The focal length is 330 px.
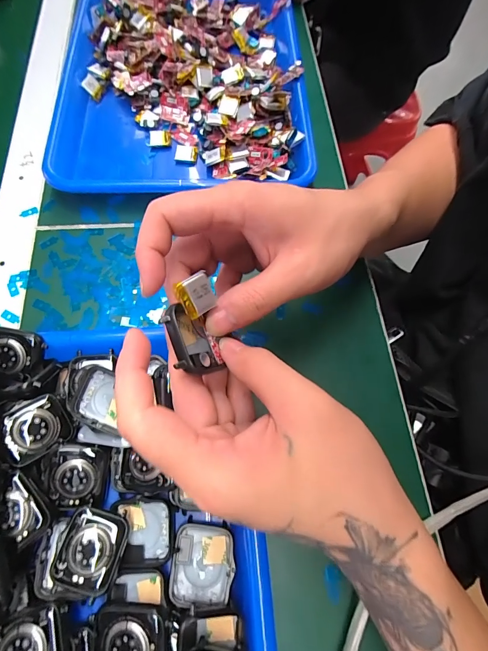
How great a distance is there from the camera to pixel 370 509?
133 millimetres

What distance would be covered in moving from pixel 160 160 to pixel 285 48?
22.8cm

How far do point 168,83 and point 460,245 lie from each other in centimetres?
32.3

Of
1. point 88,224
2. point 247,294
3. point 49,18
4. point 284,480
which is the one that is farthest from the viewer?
point 49,18

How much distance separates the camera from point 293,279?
0.578 feet

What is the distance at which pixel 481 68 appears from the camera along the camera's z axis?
203.3 centimetres

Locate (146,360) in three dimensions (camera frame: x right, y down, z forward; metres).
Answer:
(-0.044, 0.016, 0.143)

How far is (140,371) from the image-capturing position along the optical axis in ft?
0.455

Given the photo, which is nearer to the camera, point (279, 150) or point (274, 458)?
point (274, 458)

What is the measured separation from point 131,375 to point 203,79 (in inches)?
13.67

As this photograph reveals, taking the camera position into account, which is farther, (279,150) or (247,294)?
(279,150)

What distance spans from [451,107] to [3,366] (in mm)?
418

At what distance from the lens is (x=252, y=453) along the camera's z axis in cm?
13.2

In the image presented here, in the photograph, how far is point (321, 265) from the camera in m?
0.179

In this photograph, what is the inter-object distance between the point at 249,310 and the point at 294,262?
0.034 meters

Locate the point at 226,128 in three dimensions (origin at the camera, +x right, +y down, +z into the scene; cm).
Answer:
(-1.9, -19.0, 33.1)

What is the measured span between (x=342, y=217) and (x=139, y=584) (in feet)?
0.812

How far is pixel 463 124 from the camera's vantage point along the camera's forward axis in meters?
0.286

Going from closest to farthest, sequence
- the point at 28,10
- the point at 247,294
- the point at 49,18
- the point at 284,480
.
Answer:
the point at 284,480 < the point at 247,294 < the point at 49,18 < the point at 28,10

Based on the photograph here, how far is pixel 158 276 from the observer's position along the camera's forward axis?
6.76 inches

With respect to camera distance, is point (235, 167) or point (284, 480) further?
point (235, 167)

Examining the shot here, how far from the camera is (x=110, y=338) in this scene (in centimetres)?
23.9

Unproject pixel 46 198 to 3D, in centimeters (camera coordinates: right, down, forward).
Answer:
(-19.0, -12.0, 30.9)
